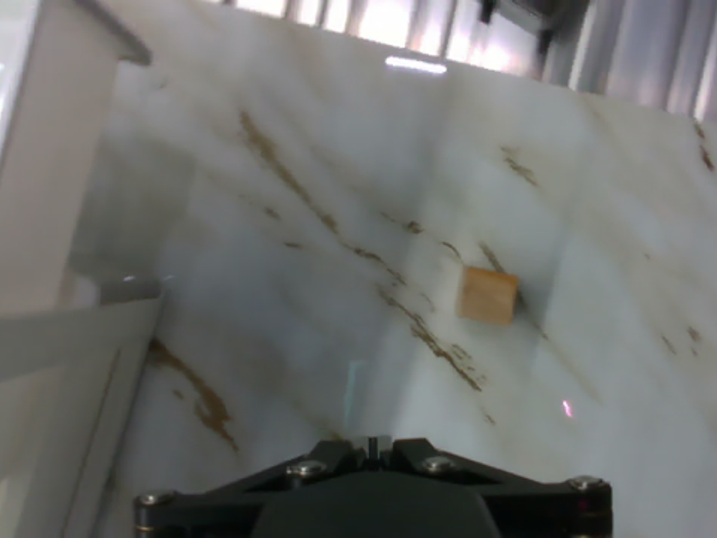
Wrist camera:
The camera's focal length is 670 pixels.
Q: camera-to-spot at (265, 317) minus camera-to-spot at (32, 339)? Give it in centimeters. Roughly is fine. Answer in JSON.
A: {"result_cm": 14}
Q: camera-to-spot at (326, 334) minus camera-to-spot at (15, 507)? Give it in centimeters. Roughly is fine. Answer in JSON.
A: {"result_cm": 9}
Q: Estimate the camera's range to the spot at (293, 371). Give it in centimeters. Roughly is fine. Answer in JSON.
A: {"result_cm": 44}
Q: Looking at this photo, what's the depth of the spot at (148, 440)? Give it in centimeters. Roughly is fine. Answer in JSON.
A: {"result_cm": 45}
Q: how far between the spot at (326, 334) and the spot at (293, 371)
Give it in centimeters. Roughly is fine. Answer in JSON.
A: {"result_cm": 3}
